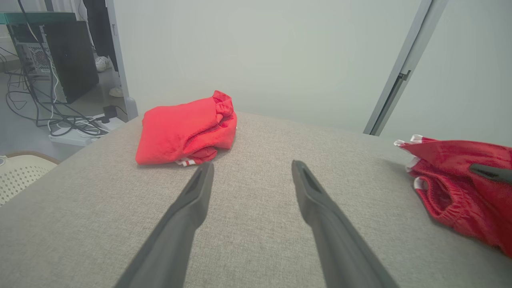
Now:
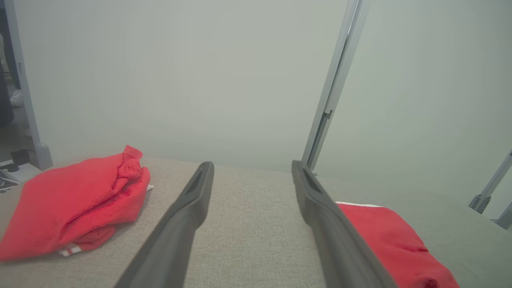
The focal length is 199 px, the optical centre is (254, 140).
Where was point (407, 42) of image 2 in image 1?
out of view
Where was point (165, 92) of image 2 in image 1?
[235, 51]
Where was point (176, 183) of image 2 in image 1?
[255, 127]
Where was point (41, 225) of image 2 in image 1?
[167, 140]
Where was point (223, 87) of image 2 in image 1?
[290, 45]
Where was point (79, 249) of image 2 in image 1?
[193, 162]
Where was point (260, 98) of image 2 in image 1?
[328, 57]
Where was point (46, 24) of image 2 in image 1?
out of view
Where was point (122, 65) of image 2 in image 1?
[198, 25]
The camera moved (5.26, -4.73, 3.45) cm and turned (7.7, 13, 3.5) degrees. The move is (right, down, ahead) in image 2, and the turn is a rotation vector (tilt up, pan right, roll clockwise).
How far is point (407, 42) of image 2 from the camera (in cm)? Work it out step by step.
Match in image 1: out of view, so can't triangulate
Depth by eye: about 65.2 cm
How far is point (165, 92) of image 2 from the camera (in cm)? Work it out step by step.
Match in image 1: (235, 51)
Lens distortion: small
Corrected for the turn = (235, 51) rotated by (-7.7, -13, -3.5) degrees = (185, 81)
Disparity in x = 185 - 165 = 20 px
Pixels from centre = 185 - 254 = -69 px
Depth = (focal length * move right - pixels from centre * move ahead) / disparity = (199 * 5.26 - (-69) * 3.45) / 20 = (1046.74 - (-238.05)) / 20 = 1284.79 / 20 = 64.2 cm
